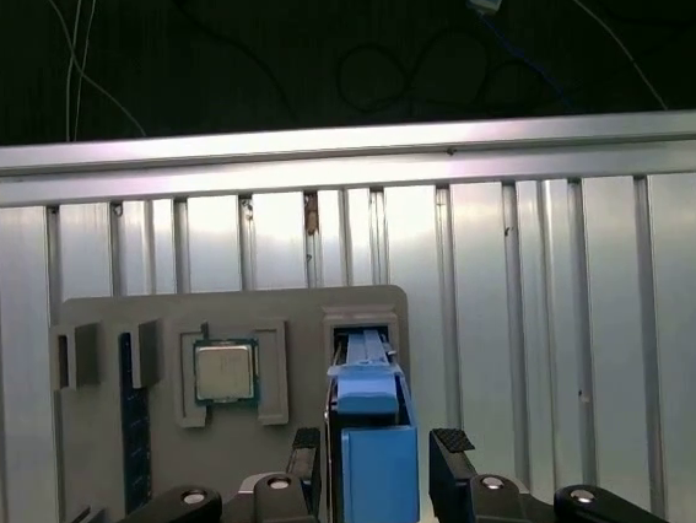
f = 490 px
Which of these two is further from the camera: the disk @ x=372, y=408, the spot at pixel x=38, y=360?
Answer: spot at pixel x=38, y=360
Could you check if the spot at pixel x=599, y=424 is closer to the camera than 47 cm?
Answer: yes
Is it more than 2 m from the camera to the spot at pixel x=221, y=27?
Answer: no
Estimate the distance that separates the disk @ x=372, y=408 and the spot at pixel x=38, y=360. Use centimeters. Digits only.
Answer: 25.3
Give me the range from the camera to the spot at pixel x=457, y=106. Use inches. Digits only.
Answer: 43.8
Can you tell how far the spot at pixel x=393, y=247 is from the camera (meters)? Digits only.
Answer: 0.293
